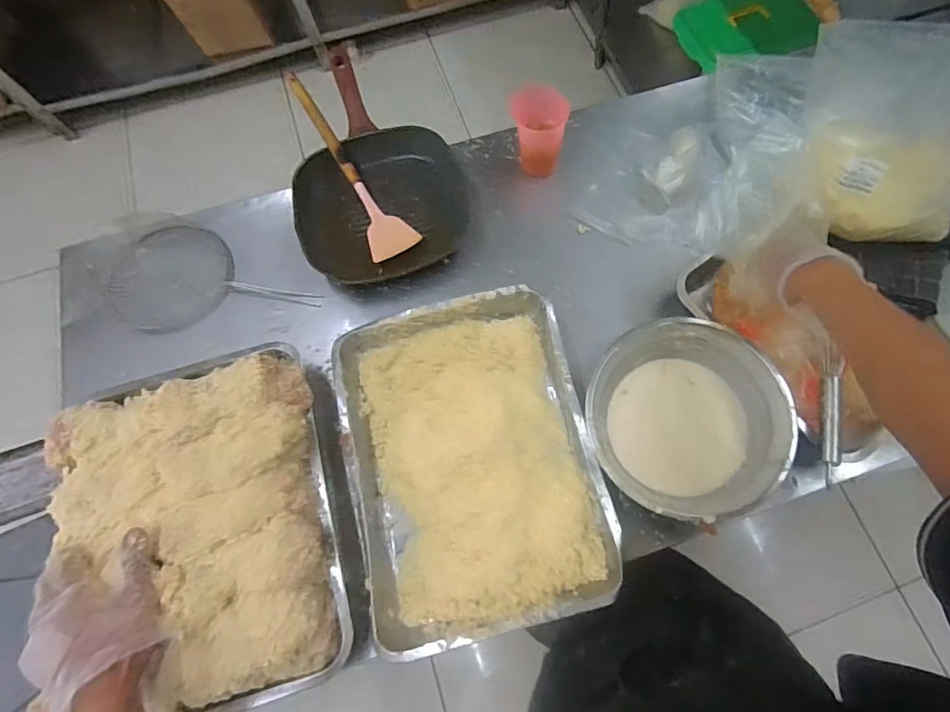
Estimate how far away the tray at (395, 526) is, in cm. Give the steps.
Edge pixels: (418, 306), (510, 631)
Actual size ~ 39.6 cm
Size in pixels = sqrt((510 - 418)**2 + (631 - 306)**2) = 338 px
Focal length ~ 510 px
Depth = focal length * actual size / size in pixels = 510 * 39.6 / 338 = 59.8 cm
